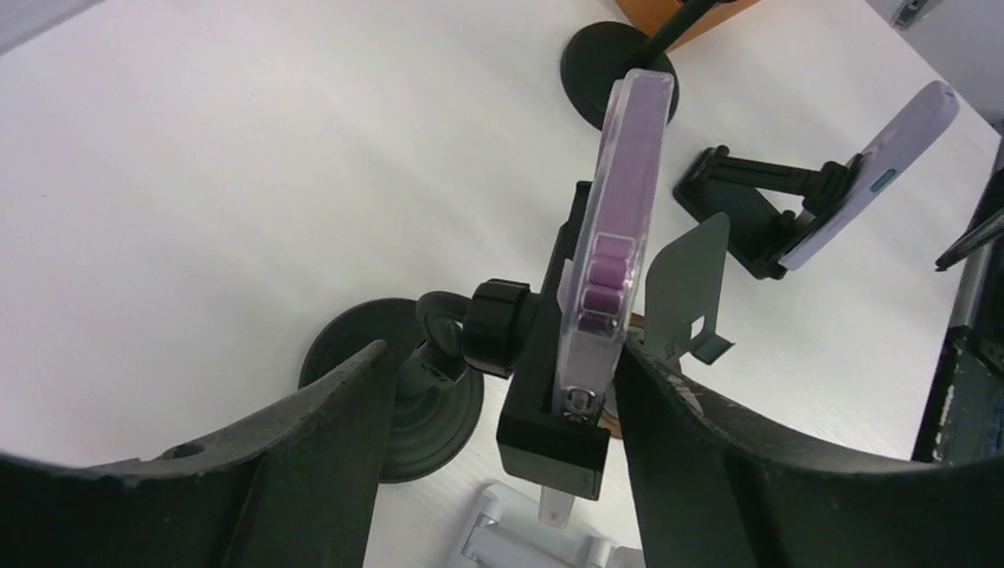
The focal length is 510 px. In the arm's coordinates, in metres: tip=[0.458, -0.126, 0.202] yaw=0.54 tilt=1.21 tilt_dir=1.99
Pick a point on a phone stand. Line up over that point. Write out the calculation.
Phone stand: at (720, 186)
Spot straight below the gripper: (503, 349)
Offset right in the picture ≈ 0.253 m
Offset up in the picture ≈ 0.188 m
Picture right, in the arm's axes = (cos(yaw), sin(yaw)) = (cos(0.54), sin(0.54)) = (0.858, 0.514)
Picture up, in the arm's axes = (-sin(yaw), cos(yaw)) = (-0.514, 0.858)
Move = offset right * picture right + offset up * picture up = 0.253 * (0.858, 0.514) + 0.188 * (-0.514, 0.858) = (0.120, 0.291) m
Goal = tip + move = (0.458, -0.126) + (0.120, 0.291) = (0.578, 0.165) m
Distance to move = sqrt(0.120^2 + 0.291^2) = 0.315 m
Already lined up (within 0.02 m)? 0.315 >= 0.02, so no
